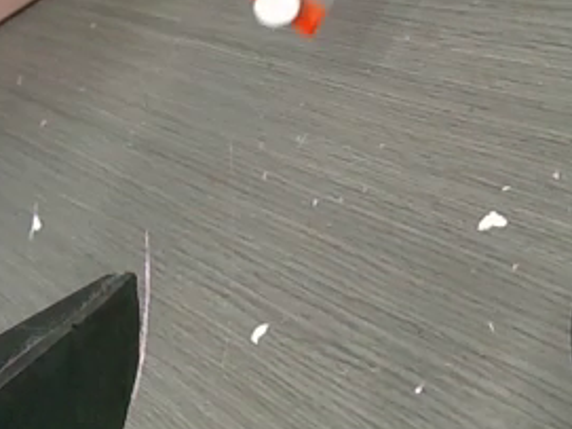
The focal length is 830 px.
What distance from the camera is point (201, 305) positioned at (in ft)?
1.194

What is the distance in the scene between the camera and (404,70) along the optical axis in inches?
13.26

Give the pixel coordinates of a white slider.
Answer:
(275,3)

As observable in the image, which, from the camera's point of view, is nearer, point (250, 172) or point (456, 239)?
point (456, 239)

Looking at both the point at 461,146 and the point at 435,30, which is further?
the point at 435,30

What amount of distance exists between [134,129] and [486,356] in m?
0.245

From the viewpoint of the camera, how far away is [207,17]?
43.9cm

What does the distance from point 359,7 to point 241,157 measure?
86mm

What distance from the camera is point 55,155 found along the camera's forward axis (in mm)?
484

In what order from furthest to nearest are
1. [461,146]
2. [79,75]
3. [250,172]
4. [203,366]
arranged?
[79,75], [250,172], [203,366], [461,146]

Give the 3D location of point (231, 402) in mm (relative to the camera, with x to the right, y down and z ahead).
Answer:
(-21, 74, 334)

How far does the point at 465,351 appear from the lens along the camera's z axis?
0.903 feet

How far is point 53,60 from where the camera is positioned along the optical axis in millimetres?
526

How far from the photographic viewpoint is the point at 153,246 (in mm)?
400

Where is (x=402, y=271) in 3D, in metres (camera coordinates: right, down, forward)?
(0.043, 0.021, 0.303)

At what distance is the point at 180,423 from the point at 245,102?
0.148m

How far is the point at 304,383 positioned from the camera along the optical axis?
31.3 centimetres
